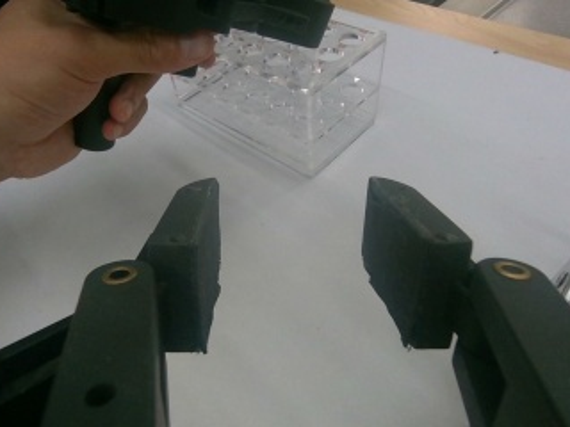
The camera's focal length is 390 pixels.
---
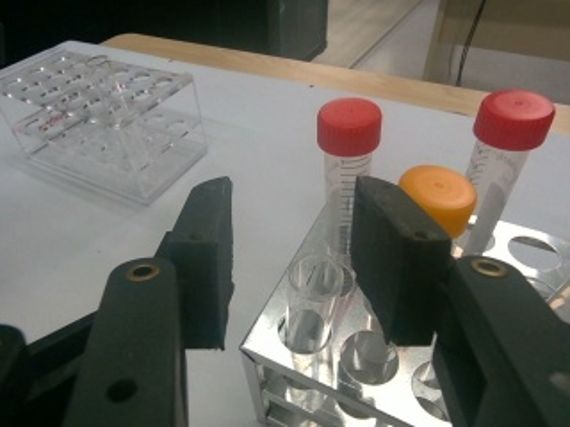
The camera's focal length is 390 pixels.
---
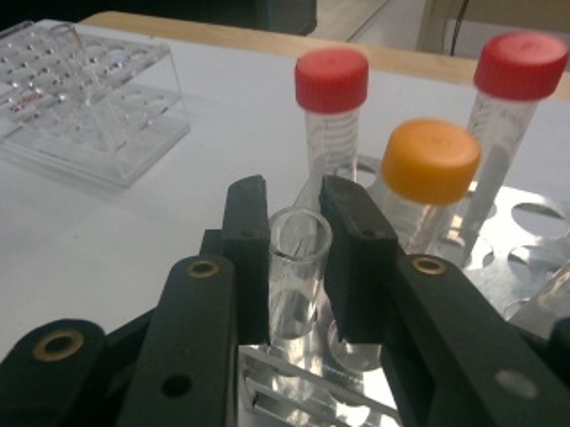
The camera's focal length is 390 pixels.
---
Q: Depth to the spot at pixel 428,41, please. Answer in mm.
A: 1492
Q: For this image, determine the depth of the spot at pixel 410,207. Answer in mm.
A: 93
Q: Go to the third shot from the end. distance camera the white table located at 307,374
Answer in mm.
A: 192
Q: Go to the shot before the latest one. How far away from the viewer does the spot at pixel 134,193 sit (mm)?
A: 306
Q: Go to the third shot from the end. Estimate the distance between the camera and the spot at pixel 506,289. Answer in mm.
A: 68
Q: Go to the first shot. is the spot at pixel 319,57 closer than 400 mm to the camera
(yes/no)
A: yes
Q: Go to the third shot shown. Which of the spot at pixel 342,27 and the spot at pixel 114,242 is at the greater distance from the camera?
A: spot at pixel 342,27
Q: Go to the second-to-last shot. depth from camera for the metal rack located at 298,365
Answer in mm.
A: 129
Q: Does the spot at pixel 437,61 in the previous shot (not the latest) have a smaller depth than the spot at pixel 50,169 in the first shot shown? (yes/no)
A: no
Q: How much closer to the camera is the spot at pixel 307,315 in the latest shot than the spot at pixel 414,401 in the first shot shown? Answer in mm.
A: 87
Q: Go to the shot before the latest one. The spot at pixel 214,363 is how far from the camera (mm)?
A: 204
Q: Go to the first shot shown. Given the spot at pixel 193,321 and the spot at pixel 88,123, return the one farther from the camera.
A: spot at pixel 88,123
